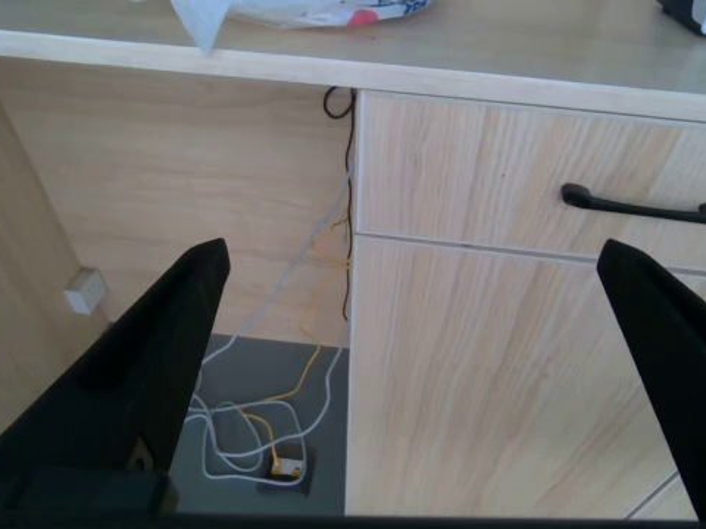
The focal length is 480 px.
Which is closer to where the photo was taken from, the point at (91, 235) or the drawer handle at pixel (643, 206)?
The drawer handle at pixel (643, 206).
What's the range from the camera to the point at (475, 404)? I need it in meters.
~0.599 m.
What's the depth to the point at (47, 238)? I need it in meters.
~1.153 m.
Which is closest to the camera between the point at (334, 415) and the point at (515, 490)?
The point at (515, 490).
Which one is farther, camera-wise: the point at (306, 337) or the point at (316, 462)?
The point at (306, 337).
If I drew a straight line from the drawer handle at pixel (643, 206) to the point at (306, 337), how long would it be? I need it in meters.
~1.051 m.
